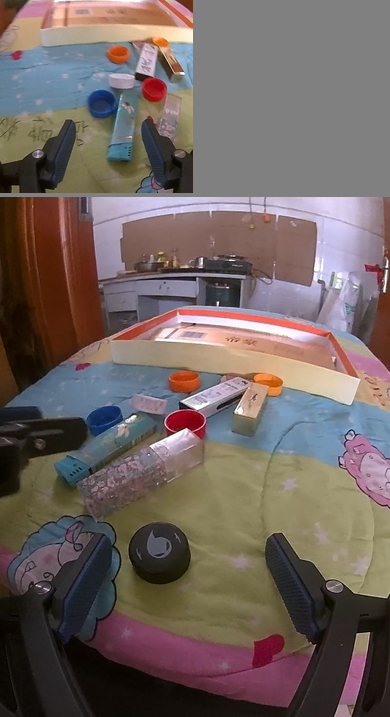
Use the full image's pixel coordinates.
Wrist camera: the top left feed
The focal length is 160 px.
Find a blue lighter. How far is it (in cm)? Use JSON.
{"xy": [122, 129], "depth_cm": 14.6}
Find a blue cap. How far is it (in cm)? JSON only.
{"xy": [101, 103], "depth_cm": 17.2}
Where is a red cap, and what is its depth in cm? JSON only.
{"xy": [153, 89], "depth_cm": 18.9}
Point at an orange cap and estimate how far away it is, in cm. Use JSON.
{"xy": [118, 54], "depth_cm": 23.3}
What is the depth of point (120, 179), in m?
0.121
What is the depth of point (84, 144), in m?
0.142
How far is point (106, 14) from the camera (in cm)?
32.5
